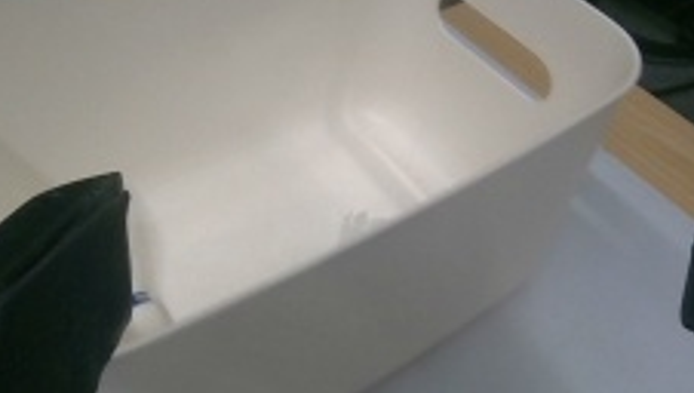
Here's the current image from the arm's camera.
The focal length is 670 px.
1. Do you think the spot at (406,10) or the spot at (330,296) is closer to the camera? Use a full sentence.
Between the spot at (406,10) and the spot at (330,296), the one more in the foreground is the spot at (330,296).
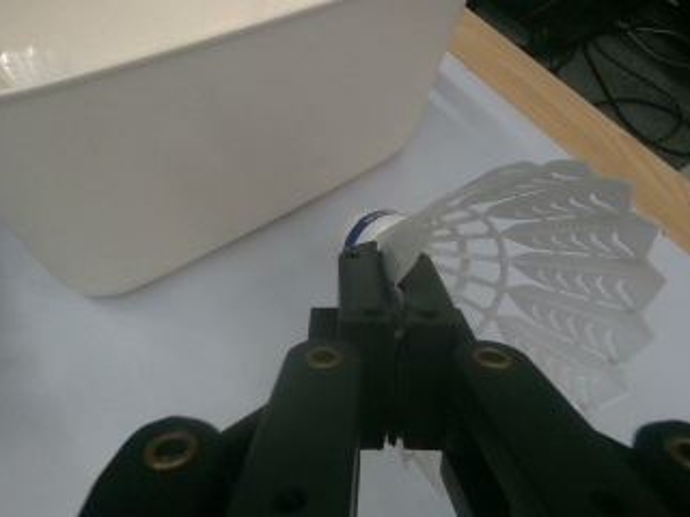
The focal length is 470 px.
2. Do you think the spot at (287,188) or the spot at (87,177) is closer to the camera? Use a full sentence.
Between the spot at (287,188) and the spot at (87,177), the one more in the foreground is the spot at (87,177).
